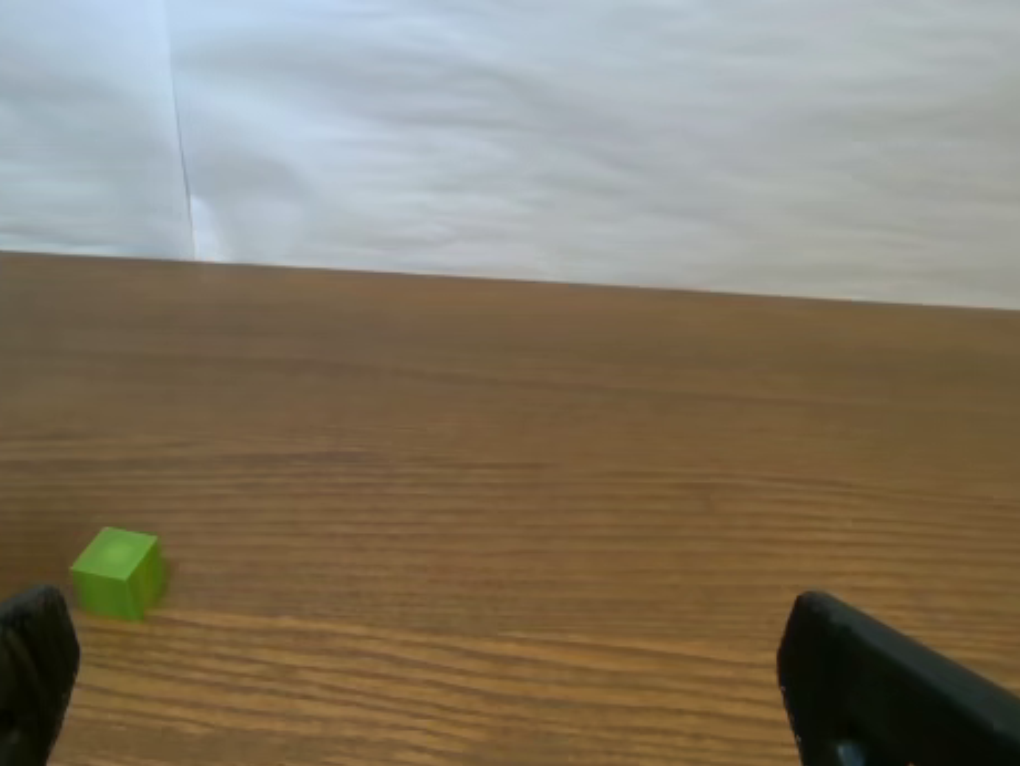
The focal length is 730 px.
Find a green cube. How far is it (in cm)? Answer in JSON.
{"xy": [120, 570], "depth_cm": 29.8}
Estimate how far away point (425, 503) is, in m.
0.381
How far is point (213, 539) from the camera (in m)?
0.352
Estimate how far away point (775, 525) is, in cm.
37.8
